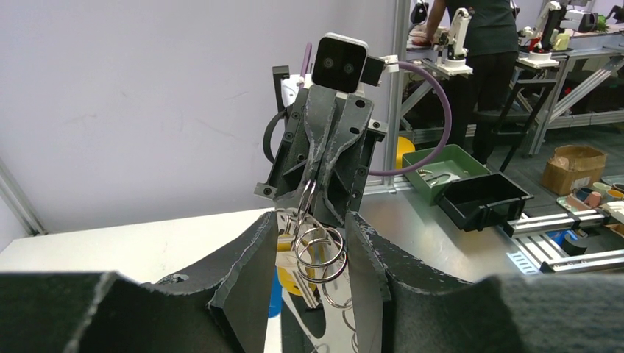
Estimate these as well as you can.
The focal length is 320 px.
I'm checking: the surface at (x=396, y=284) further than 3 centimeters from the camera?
yes
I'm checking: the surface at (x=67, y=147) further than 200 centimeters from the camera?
no
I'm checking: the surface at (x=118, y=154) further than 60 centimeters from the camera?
yes
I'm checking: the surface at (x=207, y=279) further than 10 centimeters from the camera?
no
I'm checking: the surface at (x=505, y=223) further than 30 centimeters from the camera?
yes
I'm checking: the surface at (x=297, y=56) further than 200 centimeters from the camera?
no
